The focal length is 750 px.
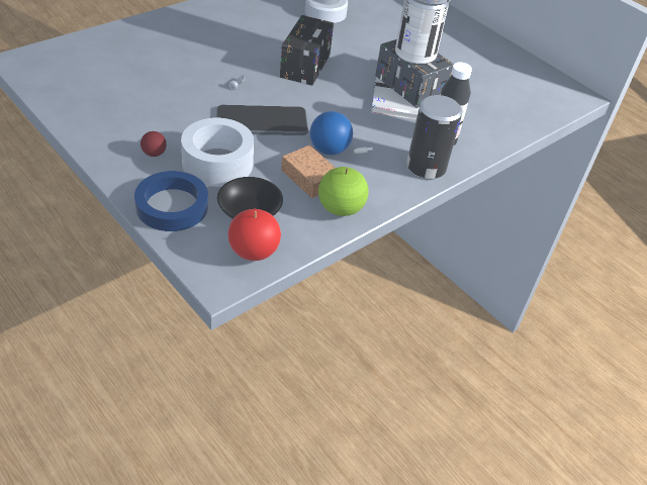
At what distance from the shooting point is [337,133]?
117.2 centimetres

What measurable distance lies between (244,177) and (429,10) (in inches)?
16.40

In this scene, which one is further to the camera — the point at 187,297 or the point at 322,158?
the point at 322,158

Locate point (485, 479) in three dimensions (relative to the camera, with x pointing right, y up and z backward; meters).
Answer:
(0.352, -0.514, -1.618)

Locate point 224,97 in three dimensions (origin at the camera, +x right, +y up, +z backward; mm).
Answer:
(-173, 254, -1306)

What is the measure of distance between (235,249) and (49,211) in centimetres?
122.8

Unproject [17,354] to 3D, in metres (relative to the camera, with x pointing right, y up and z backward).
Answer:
(-0.706, -0.258, -1.724)

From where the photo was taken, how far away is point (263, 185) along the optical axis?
3.694 ft

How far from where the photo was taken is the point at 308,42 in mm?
1329

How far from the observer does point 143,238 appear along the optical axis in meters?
1.050

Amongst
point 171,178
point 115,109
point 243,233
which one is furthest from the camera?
point 115,109

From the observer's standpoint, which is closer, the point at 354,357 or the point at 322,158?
the point at 322,158

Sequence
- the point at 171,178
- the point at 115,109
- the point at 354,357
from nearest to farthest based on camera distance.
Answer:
the point at 171,178
the point at 115,109
the point at 354,357

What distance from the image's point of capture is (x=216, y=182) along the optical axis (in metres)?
1.135

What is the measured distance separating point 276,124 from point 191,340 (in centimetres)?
73.9

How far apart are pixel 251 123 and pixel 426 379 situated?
838mm

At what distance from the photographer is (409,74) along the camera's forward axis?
1300mm

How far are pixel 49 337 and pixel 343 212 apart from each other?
99.2cm

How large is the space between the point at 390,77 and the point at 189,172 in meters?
0.429

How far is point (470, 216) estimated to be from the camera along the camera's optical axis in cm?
186.0

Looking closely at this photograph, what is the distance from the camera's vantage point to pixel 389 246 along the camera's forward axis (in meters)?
2.093

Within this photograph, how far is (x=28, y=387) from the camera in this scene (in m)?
1.666

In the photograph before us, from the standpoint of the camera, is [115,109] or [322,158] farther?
[115,109]
